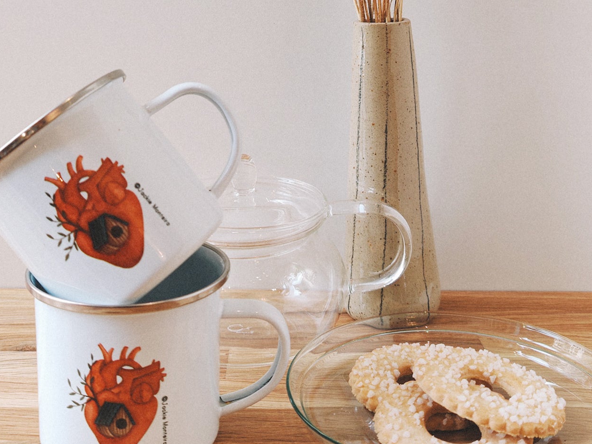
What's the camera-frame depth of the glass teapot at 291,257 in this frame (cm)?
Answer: 55.7 centimeters
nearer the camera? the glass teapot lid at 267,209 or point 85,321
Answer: Point 85,321
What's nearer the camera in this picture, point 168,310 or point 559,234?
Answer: Point 168,310
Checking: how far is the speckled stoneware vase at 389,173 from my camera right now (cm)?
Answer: 58.4 centimeters
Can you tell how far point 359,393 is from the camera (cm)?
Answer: 50.2 centimeters
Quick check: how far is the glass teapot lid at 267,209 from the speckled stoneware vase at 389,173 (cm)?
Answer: 6.9 centimeters
